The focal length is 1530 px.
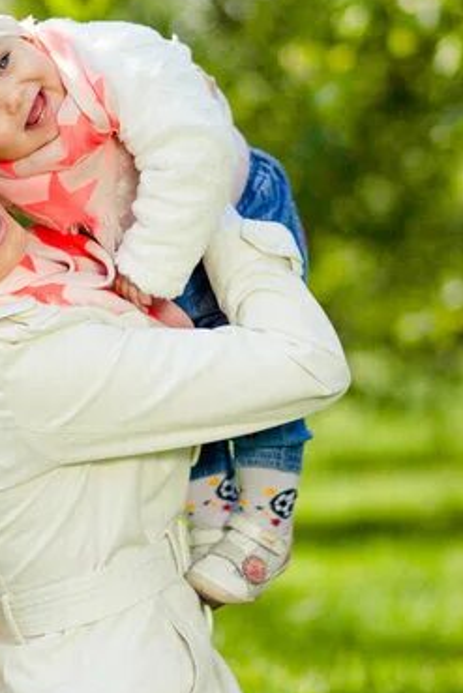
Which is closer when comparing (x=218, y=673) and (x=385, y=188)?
(x=218, y=673)

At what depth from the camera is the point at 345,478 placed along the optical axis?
15.2 meters

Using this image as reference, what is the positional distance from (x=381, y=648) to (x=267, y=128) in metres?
3.25

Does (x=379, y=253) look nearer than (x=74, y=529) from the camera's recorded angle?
No

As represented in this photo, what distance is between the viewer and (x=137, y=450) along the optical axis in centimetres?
262

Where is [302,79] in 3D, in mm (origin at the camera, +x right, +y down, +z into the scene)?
(382, -1443, 8332)

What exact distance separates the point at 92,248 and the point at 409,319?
18.3 ft

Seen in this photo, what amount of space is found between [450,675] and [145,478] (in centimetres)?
277

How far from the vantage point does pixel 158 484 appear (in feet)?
9.04

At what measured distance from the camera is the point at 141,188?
2.68 m

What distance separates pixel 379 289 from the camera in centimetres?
1085

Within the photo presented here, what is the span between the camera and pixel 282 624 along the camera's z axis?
6.91 metres

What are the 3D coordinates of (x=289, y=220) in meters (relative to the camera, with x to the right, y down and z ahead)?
(0.11, -0.25, 3.01)

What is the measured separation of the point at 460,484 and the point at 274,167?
11124 mm

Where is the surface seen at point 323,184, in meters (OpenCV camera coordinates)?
(0.55, -0.97, 9.22)

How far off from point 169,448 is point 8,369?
0.32m

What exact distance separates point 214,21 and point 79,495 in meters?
7.56

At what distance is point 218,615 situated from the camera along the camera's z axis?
7667mm

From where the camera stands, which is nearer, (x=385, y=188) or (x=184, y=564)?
(x=184, y=564)

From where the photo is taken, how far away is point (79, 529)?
8.71 feet

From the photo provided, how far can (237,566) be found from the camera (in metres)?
2.79
